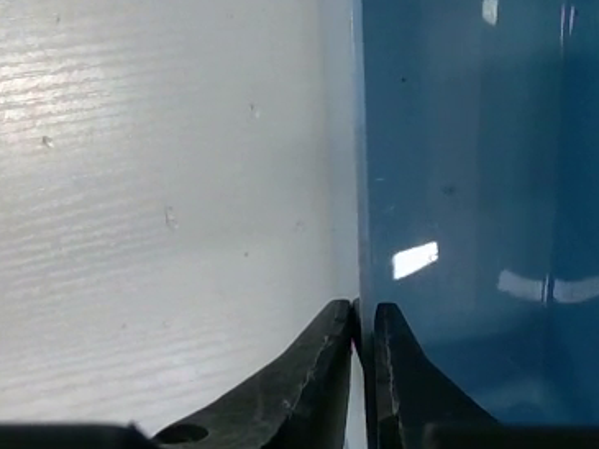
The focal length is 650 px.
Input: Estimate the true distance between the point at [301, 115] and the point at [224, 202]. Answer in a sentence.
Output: The actual distance between the point at [301, 115] and the point at [224, 202] is close to 34 mm.
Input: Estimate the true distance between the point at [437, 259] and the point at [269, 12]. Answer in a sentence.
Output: The actual distance between the point at [437, 259] and the point at [269, 12] is close to 88 mm.
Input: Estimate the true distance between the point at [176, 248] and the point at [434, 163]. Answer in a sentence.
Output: The actual distance between the point at [176, 248] and the point at [434, 163] is close to 80 mm.
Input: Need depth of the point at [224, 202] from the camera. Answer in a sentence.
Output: In this image, the depth of the point at [224, 202] is roughly 191 mm.
